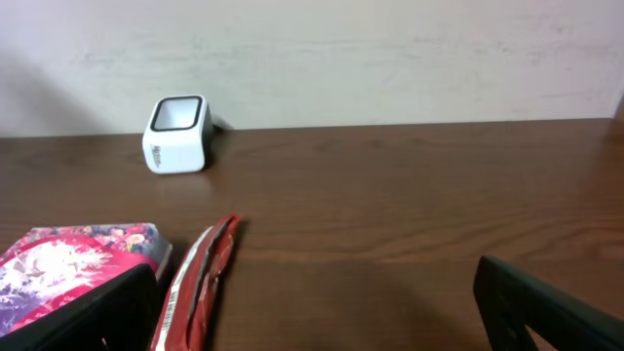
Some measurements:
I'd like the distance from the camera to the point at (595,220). The camera's distance to the point at (595,220) comes out to 345 mm.
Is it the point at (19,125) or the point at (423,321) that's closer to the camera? Measured from the camera, the closer of the point at (19,125) and the point at (423,321) is the point at (423,321).
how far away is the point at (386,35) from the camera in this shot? From where the picture was taken, the point at (386,35) is about 521 mm away.
